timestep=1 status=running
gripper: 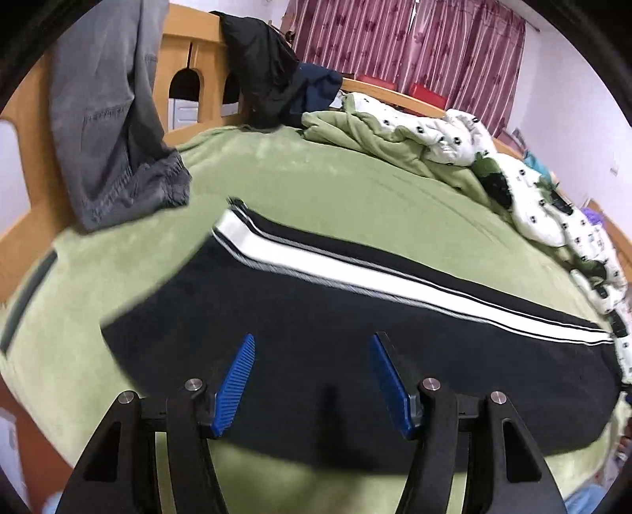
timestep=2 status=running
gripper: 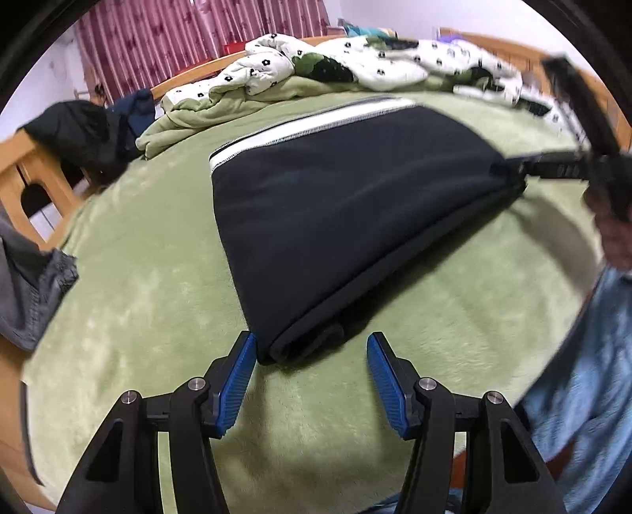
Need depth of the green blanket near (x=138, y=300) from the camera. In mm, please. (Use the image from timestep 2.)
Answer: 190 millimetres
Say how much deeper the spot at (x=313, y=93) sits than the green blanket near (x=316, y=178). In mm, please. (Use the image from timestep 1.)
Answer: 303 millimetres
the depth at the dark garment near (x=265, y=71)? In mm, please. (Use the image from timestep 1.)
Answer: 530 millimetres
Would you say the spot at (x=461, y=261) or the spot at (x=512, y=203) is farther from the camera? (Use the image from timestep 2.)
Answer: the spot at (x=512, y=203)
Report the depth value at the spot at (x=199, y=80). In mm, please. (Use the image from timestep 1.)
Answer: 442 millimetres
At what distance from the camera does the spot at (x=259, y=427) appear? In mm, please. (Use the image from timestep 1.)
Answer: 134 millimetres
